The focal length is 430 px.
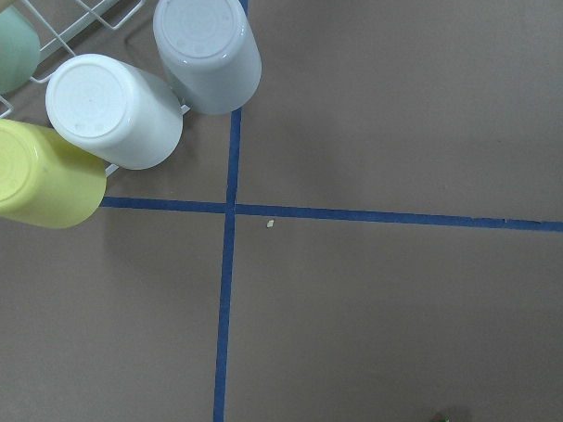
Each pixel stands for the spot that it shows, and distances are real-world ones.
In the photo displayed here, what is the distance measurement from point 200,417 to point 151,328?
95 millimetres

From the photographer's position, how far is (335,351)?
0.406 meters

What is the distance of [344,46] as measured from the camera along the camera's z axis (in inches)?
16.64

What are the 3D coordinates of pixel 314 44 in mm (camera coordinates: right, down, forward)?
(32, -162, 422)

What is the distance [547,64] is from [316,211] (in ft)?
0.892

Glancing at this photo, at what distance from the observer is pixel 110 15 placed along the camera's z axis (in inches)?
16.43

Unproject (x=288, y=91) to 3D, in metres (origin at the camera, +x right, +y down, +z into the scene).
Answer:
(0.007, -0.116, 0.419)

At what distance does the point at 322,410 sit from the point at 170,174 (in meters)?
0.265

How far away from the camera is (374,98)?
0.420 metres

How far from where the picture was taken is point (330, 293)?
40.9cm

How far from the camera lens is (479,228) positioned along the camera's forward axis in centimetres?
41.5

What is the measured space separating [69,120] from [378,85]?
283mm

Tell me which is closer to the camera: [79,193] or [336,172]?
[79,193]

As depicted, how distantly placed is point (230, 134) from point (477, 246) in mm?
260

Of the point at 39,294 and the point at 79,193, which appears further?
the point at 39,294

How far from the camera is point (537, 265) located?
41.4cm

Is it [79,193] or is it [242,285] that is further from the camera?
[242,285]

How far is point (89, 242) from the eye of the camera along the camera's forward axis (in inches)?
16.03

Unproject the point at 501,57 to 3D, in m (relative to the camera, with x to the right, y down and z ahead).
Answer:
(0.216, -0.151, 0.425)

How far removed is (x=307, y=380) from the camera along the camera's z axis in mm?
404

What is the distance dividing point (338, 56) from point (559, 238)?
0.279 metres
